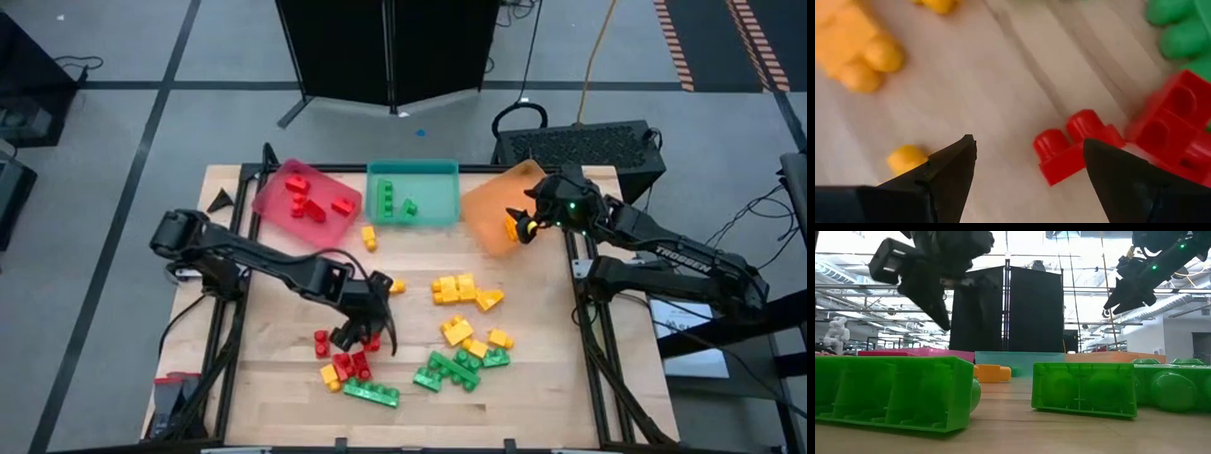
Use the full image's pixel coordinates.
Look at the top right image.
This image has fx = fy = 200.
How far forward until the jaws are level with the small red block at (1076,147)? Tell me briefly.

Something like 3.6 cm.

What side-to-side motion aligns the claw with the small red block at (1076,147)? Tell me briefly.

Roughly 3.6 cm to the right.

